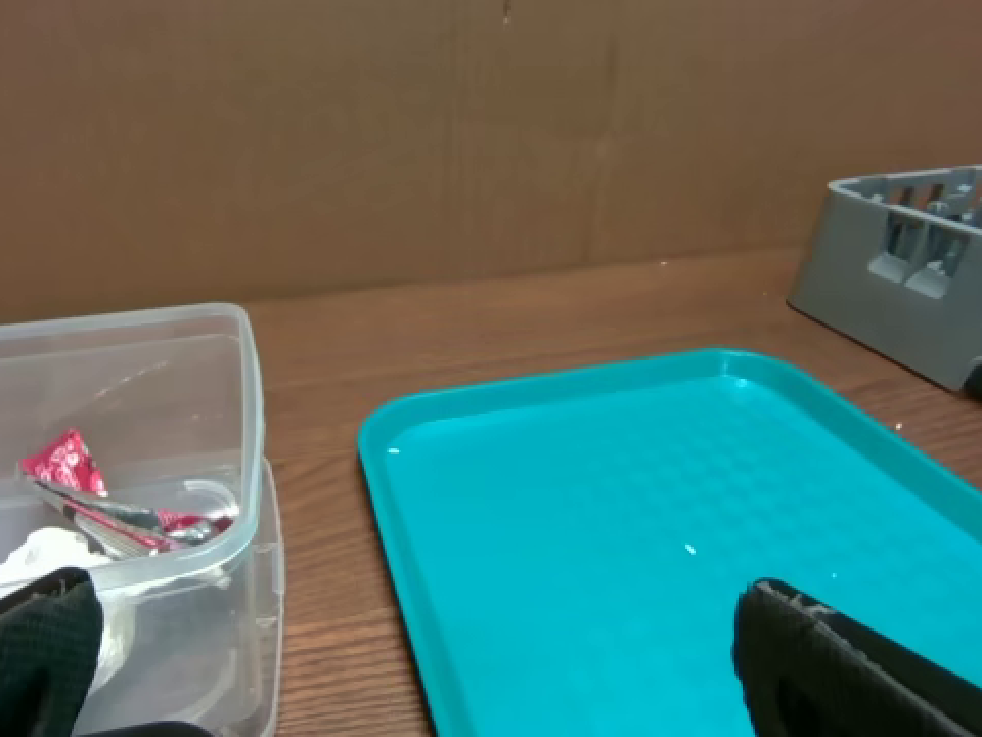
Input: How far does the arm still need to advance before the fingertips are even with the teal serving tray at pixel (598, 492)?
Output: 22.8 centimeters
Input: How far apart sideways are the gripper tips and the teal serving tray at pixel (598, 492), and in what direction?
Output: 9.8 centimeters right
